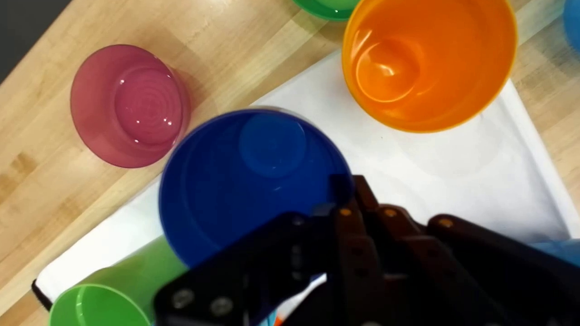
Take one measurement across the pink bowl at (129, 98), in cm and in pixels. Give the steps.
True size ≈ 11.6 cm
Edges: (90, 148), (163, 63)
Size in pixels = √((163 − 90)² + (148 − 63)²) = 112 px
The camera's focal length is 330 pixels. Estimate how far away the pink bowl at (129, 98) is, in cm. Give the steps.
Distance from the camera = focal length × true size ÷ size in pixels = 330 × 11.6 ÷ 112 = 34.2 cm
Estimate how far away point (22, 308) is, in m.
0.446
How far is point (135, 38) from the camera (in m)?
0.362
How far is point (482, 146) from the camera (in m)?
0.324
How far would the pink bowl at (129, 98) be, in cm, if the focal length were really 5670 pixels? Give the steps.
Distance from the camera = focal length × true size ÷ size in pixels = 5670 × 11.6 ÷ 112 = 587.2 cm
